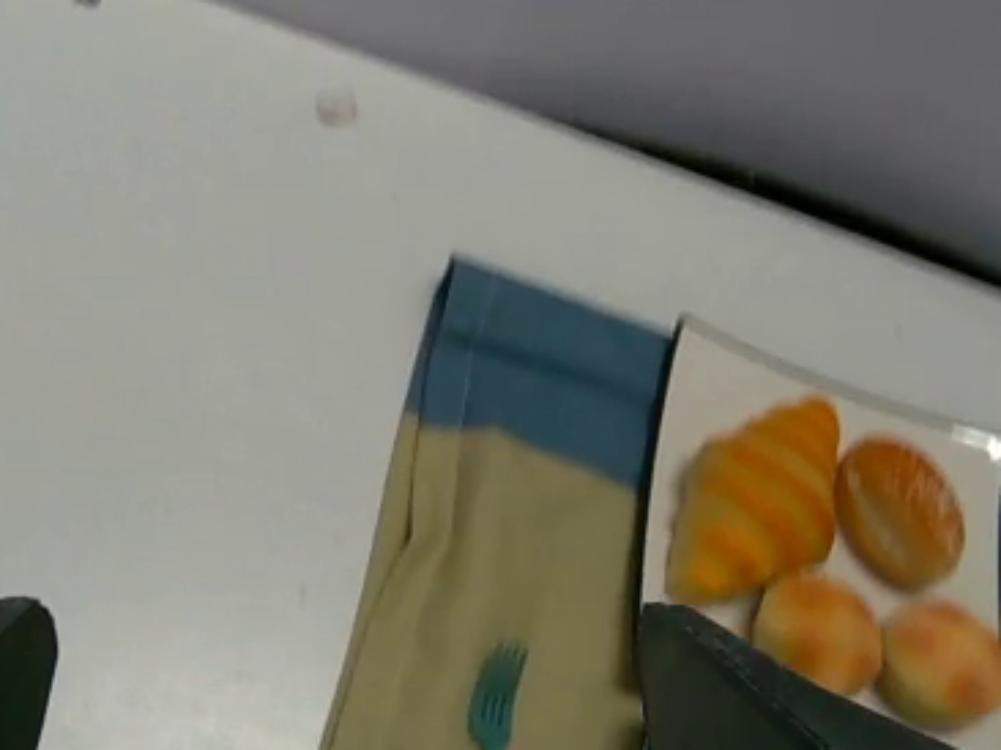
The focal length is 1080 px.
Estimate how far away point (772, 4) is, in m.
0.601
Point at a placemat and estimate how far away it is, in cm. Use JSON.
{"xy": [518, 480], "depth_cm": 54.9}
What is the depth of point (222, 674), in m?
0.477
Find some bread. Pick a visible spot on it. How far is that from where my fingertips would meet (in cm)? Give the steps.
Where the fingertips would meet: at (339, 626), depth ≈ 14.9 cm
Bread: at (901, 515), depth ≈ 55.9 cm
Forward = object depth - fingertip depth = 55.9 - 14.9 = 41.0 cm
Right of the fingertips ≈ 27.9 cm
Down from the fingertips ≈ -1.1 cm
Straight-line distance = √(forward² + right² + down²) = √(41.0² + 27.9² + (-1.1)²) = 49.6 cm
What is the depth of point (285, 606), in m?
0.498
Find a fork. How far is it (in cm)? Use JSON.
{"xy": [493, 693], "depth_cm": 49.9}
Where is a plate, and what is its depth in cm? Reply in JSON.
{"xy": [723, 384], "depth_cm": 59.6}
